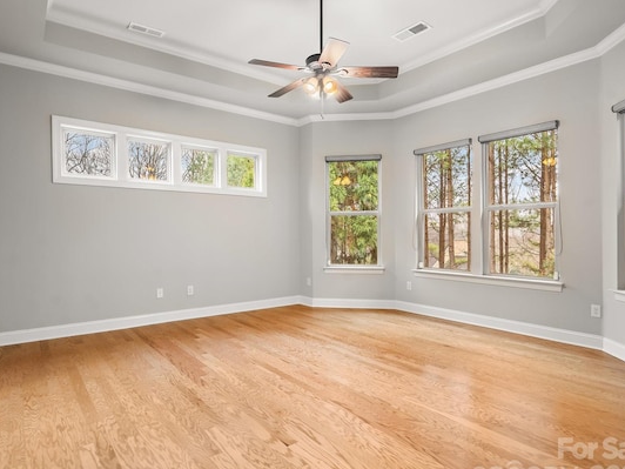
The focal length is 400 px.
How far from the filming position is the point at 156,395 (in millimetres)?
2752

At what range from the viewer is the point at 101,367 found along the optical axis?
130 inches

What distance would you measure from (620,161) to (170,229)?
4.79m

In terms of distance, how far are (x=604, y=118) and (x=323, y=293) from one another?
3899 mm

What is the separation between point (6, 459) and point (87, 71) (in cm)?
379

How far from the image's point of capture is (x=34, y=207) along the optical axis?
4.02 metres

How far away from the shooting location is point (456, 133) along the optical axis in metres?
5.04

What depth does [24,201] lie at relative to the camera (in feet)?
13.0

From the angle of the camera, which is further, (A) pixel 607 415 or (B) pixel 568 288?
(B) pixel 568 288

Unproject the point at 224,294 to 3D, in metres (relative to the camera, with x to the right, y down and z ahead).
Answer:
(-1.21, 0.82, 5.43)

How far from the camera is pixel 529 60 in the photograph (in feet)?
13.4

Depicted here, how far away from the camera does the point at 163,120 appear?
16.0 ft

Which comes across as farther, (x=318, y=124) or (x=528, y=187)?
(x=318, y=124)

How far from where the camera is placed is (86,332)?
4.31 metres

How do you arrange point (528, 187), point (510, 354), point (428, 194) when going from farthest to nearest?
point (428, 194) > point (528, 187) > point (510, 354)

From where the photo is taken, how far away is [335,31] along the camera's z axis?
13.0 ft

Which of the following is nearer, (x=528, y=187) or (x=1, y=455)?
(x=1, y=455)

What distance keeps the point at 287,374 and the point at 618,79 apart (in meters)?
3.89

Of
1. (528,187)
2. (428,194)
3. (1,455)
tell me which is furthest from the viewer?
(428,194)

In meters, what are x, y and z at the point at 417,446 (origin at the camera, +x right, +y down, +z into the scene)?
(0.55, 1.12, 2.14)

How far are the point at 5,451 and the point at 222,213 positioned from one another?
3.67 meters

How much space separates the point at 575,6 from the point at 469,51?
1187 mm

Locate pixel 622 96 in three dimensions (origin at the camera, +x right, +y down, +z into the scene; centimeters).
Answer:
(274, -122, 355)
